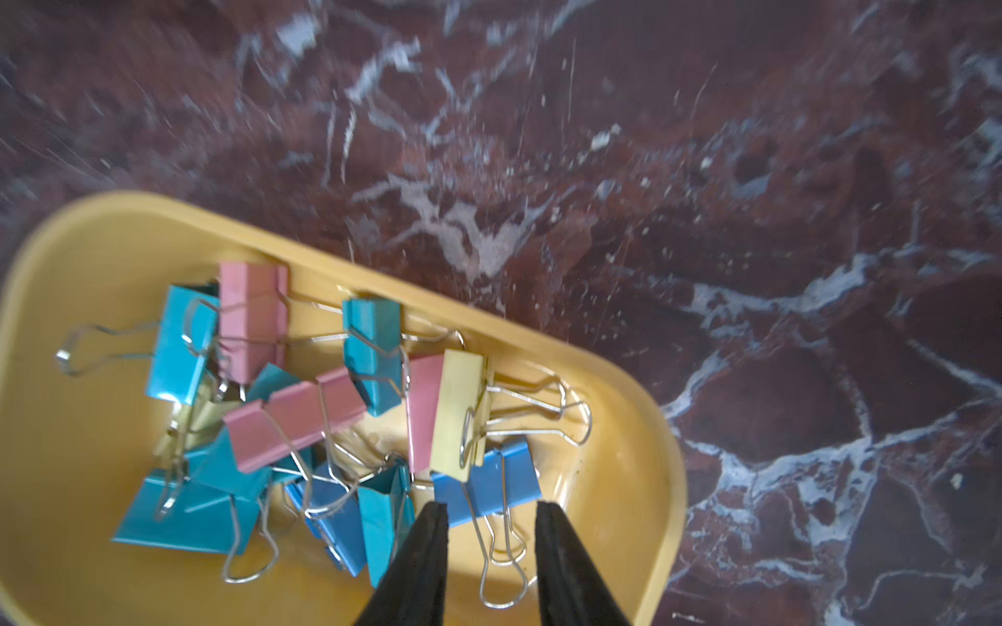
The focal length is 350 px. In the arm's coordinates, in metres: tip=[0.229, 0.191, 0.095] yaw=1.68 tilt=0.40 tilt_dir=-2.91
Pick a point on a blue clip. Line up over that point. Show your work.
Blue clip: at (370, 316)
Where the gripper would land: (501, 408)
Error right in the image ≈ -0.059 m
Error up in the image ≈ 0.046 m
Image right, in the arm's axes = (cos(yaw), sin(yaw)) = (cos(1.68), sin(1.68)) = (-0.109, 0.994)
Image up, in the arm's axes = (-sin(yaw), cos(yaw)) = (-0.994, -0.109)
Move = error right · image right + error up · image up = -0.059 · (-0.109, 0.994) + 0.046 · (-0.994, -0.109) = (-0.039, -0.064) m
New position = tip + move = (0.229, 0.191) + (-0.039, -0.064) = (0.190, 0.127) m
Distance to move = √((-0.039)² + (-0.064)²) = 0.075 m
Lined up already (within 0.02 m)? 0.075 ≥ 0.02, so no
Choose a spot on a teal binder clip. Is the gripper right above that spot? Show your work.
Teal binder clip: at (384, 501)
Where the gripper would land: (501, 408)
Error right in the image ≈ -0.053 m
Error up in the image ≈ -0.032 m
Image right, in the arm's axes = (cos(yaw), sin(yaw)) = (cos(1.68), sin(1.68)) = (-0.109, 0.994)
Image up, in the arm's axes = (-sin(yaw), cos(yaw)) = (-0.994, -0.109)
Move = error right · image right + error up · image up = -0.053 · (-0.109, 0.994) + (-0.032) · (-0.994, -0.109) = (0.038, -0.049) m
New position = tip + move = (0.229, 0.191) + (0.038, -0.049) = (0.267, 0.142) m
Distance to move = √(0.038² + (-0.049)²) = 0.062 m
Lined up (within 0.02 m)? 0.062 ≥ 0.02, so no
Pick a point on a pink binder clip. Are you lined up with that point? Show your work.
Pink binder clip: at (304, 409)
Where the gripper would land: (501, 408)
Error right in the image ≈ -0.086 m
Error up in the image ≈ 0.007 m
Image right, in the arm's axes = (cos(yaw), sin(yaw)) = (cos(1.68), sin(1.68)) = (-0.109, 0.994)
Image up, in the arm's axes = (-sin(yaw), cos(yaw)) = (-0.994, -0.109)
Move = error right · image right + error up · image up = -0.086 · (-0.109, 0.994) + 0.007 · (-0.994, -0.109) = (0.002, -0.086) m
New position = tip + move = (0.229, 0.191) + (0.002, -0.086) = (0.231, 0.105) m
Distance to move = √(0.002² + (-0.086)²) = 0.086 m
Lined up (within 0.02 m)? 0.086 ≥ 0.02, so no
